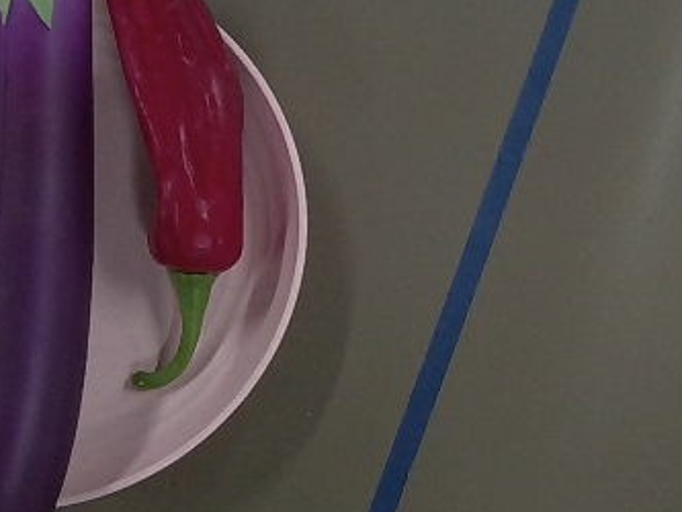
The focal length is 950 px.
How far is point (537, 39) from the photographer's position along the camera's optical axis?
1.278ft

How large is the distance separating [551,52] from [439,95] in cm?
5.1

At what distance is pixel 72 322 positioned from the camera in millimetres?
324

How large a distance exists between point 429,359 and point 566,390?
5.7cm

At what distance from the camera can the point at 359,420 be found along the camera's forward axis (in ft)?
1.228

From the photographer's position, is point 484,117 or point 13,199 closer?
point 13,199

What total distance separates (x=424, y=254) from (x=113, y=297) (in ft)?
0.401

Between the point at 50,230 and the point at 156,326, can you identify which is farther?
the point at 156,326

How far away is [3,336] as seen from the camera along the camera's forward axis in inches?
12.40

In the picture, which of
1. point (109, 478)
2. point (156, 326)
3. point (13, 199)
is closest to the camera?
point (13, 199)

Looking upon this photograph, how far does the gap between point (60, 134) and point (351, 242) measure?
0.118 metres

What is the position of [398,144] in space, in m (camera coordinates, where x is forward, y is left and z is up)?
(0.384, -0.023, 0.045)

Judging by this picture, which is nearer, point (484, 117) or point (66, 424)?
point (66, 424)

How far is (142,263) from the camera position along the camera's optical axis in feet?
1.218

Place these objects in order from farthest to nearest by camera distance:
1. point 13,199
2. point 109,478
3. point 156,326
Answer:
point 156,326 → point 109,478 → point 13,199

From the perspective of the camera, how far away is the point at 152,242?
0.342m

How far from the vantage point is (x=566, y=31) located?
390 mm

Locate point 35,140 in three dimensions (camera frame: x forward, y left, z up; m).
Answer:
(0.320, 0.101, 0.038)

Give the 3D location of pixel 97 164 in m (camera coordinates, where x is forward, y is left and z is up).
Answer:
(0.373, 0.094, 0.035)

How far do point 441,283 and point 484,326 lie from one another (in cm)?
2.4

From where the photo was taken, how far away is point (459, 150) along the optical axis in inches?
15.13

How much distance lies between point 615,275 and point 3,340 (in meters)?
0.232

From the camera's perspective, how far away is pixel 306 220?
1.156ft
